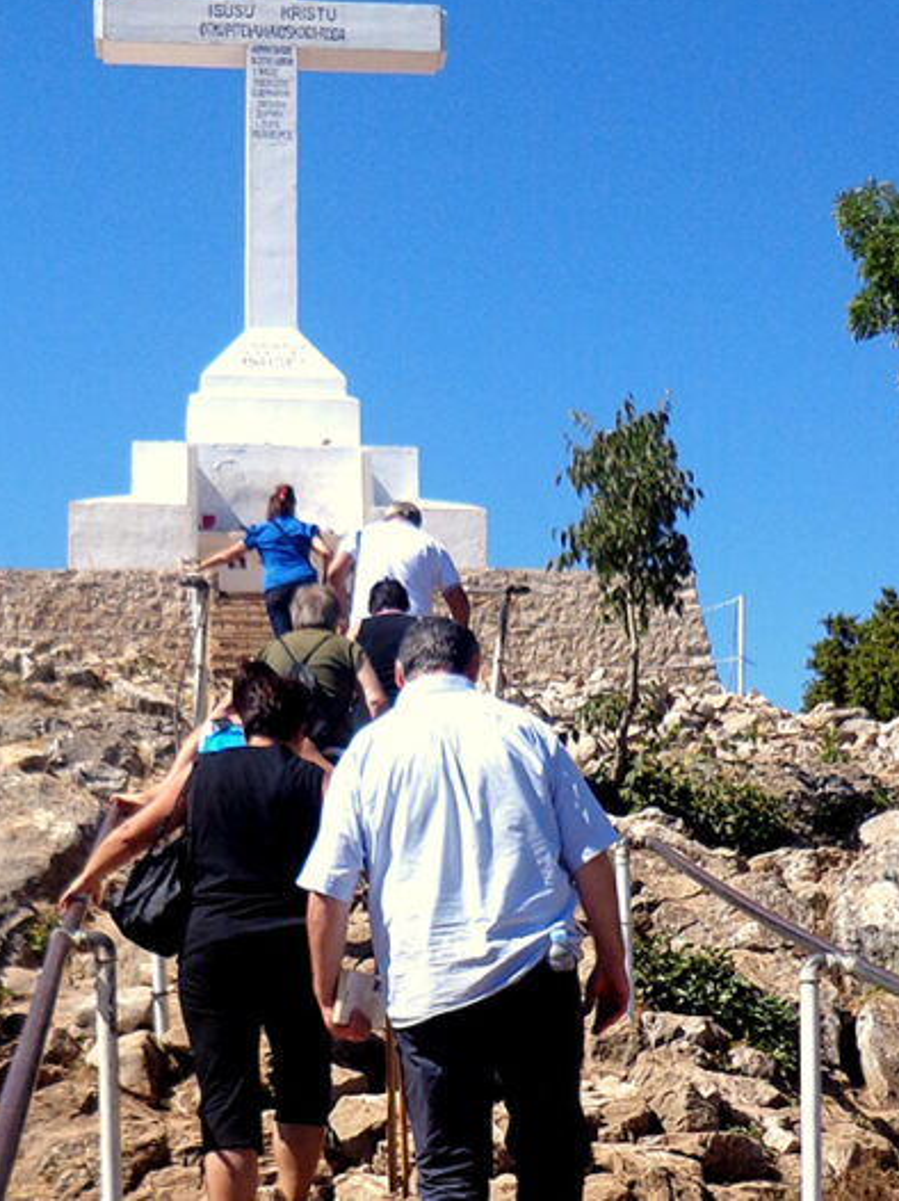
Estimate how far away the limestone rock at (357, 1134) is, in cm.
724.6
